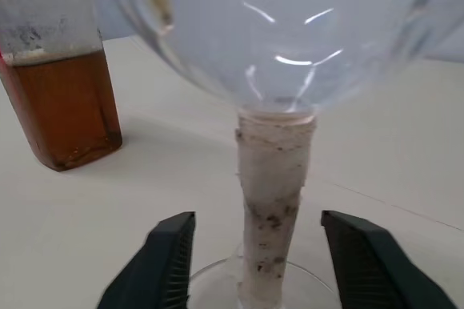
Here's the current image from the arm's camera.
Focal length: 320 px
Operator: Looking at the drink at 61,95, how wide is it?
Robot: 6.0 cm
